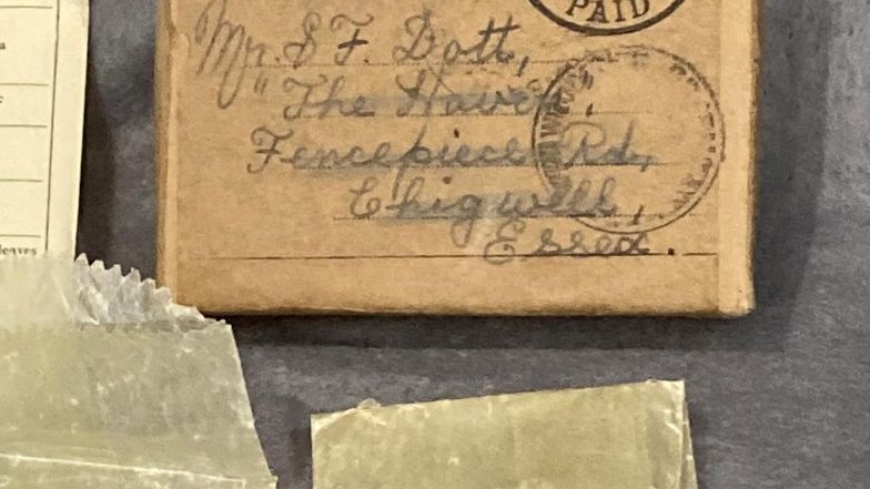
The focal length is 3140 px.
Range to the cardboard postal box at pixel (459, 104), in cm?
approx. 42 cm
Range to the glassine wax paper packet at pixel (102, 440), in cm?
approx. 42 cm
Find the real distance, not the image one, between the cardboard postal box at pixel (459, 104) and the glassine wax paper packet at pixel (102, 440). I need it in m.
approx. 0.07 m
